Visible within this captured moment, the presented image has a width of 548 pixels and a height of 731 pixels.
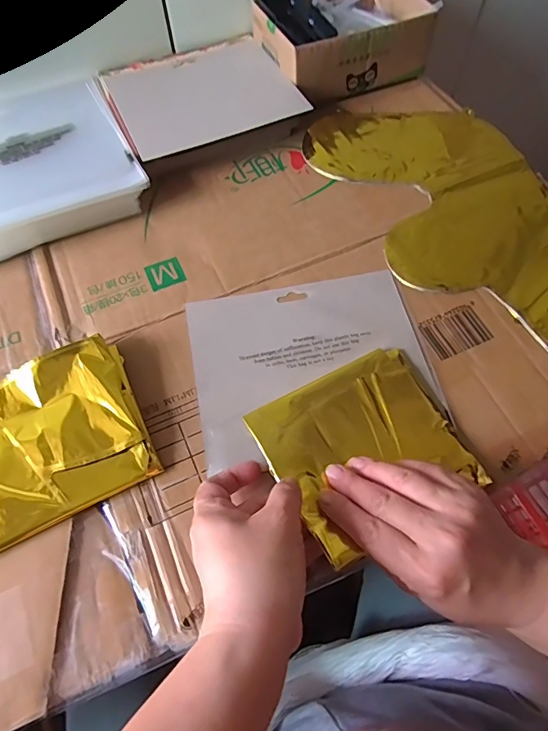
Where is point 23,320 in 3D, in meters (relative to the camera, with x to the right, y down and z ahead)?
(-0.234, -0.042, 0.428)

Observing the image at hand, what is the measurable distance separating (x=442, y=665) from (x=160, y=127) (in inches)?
24.85

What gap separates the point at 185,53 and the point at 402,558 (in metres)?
0.628

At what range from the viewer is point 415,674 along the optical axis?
43.9 cm

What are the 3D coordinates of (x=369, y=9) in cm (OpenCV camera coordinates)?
(12.3, -45.8, 58.9)

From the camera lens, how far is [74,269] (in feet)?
1.484

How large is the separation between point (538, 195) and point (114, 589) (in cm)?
53.9

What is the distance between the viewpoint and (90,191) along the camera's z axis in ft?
1.518

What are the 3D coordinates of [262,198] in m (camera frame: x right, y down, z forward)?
(-0.012, -0.179, 0.491)

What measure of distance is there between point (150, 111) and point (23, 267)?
23.1 centimetres

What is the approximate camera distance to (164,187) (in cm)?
50.1

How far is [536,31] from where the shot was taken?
1.034m

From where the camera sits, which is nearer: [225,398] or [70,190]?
[225,398]

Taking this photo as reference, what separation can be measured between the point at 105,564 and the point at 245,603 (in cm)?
14.6

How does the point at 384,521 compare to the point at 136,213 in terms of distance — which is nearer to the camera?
the point at 384,521

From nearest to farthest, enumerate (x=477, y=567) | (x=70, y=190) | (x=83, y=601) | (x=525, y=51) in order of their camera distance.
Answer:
1. (x=477, y=567)
2. (x=83, y=601)
3. (x=70, y=190)
4. (x=525, y=51)

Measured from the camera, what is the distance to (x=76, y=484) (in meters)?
0.343

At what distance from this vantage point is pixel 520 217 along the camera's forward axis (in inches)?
18.41

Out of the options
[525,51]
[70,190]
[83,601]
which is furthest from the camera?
[525,51]

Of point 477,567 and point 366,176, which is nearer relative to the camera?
point 477,567

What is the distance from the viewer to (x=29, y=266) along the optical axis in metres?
0.458

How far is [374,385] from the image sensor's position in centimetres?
37.2

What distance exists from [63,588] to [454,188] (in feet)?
1.650
